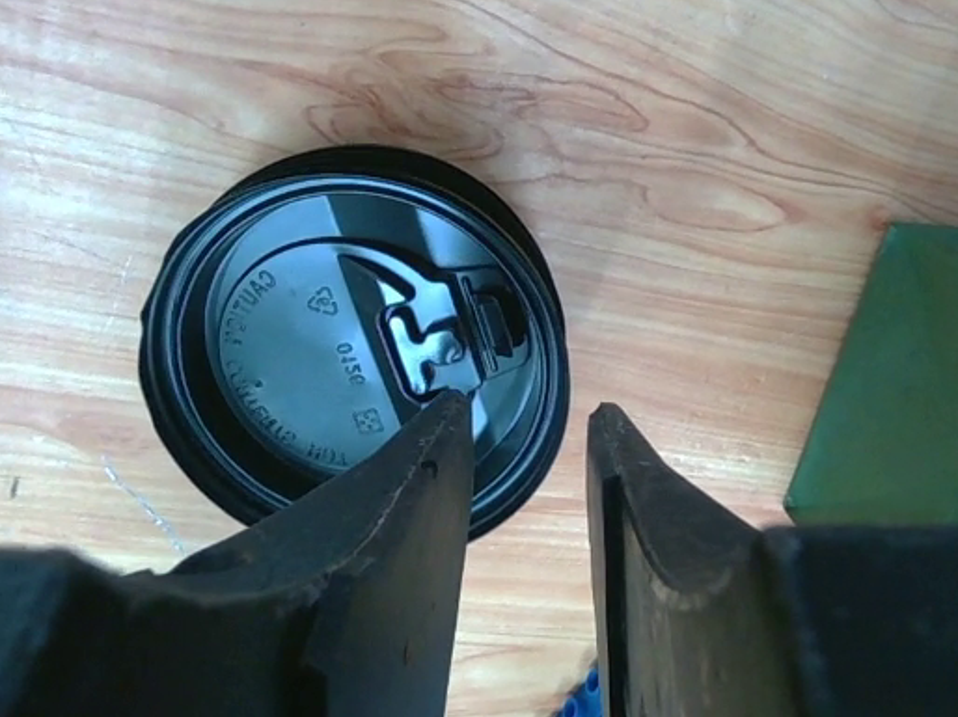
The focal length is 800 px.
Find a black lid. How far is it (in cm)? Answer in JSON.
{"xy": [355, 291], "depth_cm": 17.1}
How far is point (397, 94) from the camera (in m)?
0.187
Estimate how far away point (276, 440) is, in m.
0.187
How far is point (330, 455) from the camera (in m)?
0.187
